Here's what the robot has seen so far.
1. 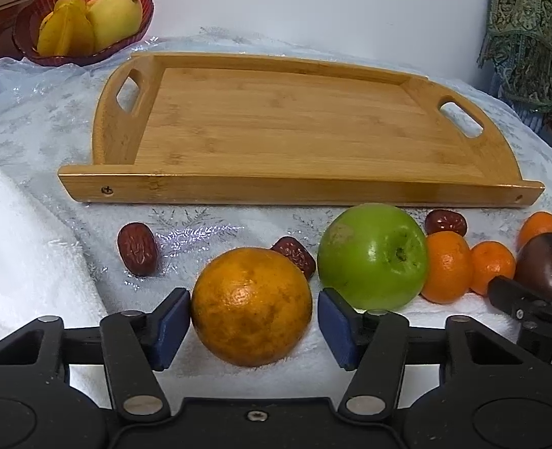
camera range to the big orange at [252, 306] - 144 mm.
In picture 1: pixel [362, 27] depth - 692 mm.
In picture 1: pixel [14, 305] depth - 142 mm.
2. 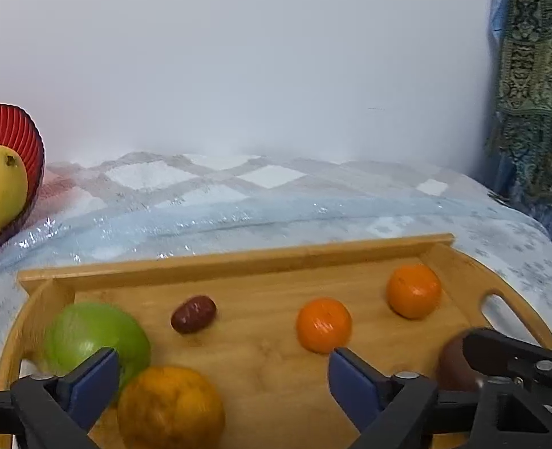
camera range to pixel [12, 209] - 317 mm.
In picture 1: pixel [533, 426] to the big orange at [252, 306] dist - 110 mm.
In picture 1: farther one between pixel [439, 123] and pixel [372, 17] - Pixel [372, 17].
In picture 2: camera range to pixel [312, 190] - 508 mm.
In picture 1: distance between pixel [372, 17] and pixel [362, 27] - 30 mm.
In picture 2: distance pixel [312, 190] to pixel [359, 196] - 60 mm.
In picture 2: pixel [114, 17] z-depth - 477 mm.
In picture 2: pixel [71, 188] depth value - 451 mm.
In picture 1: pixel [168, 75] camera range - 385 mm.
